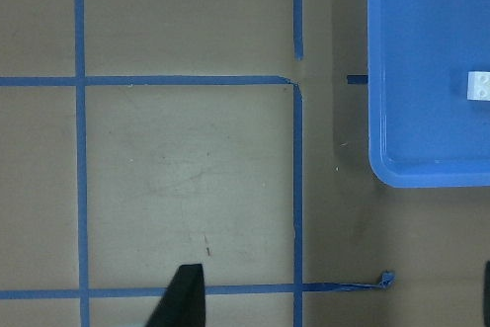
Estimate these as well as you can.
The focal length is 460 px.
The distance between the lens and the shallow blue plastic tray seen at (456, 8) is 20.8 in.
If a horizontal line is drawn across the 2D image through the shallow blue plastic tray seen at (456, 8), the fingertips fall below it.
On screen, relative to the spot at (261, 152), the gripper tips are lower.
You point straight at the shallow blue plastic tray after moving 6.0 in to the right and 4.9 in up.
